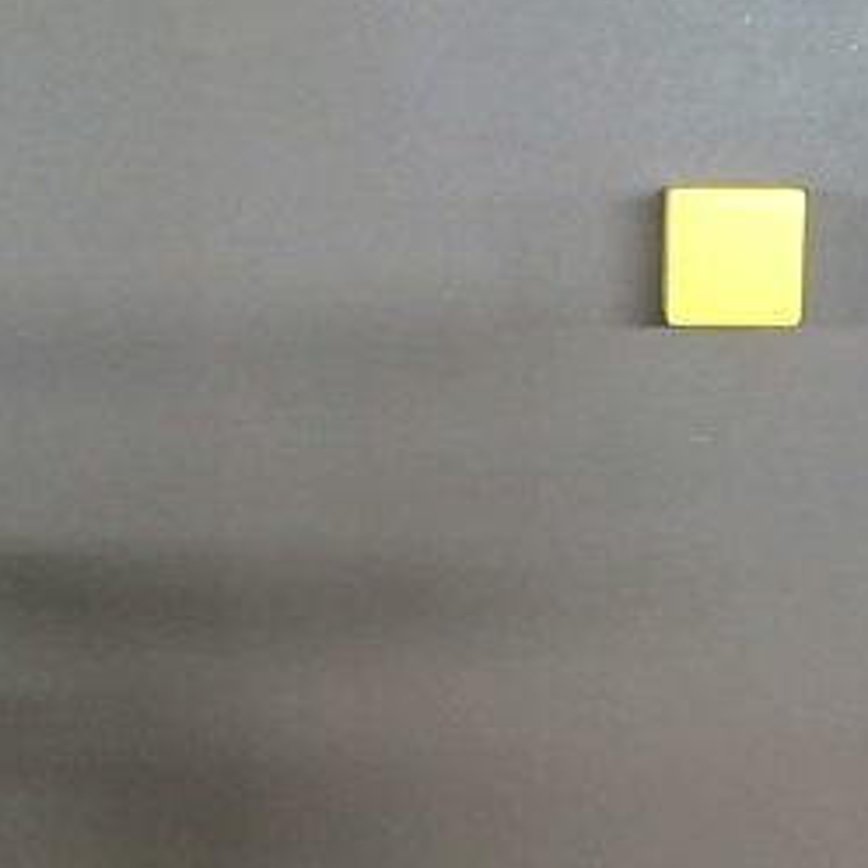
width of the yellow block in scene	52 millimeters
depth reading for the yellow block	517 millimeters
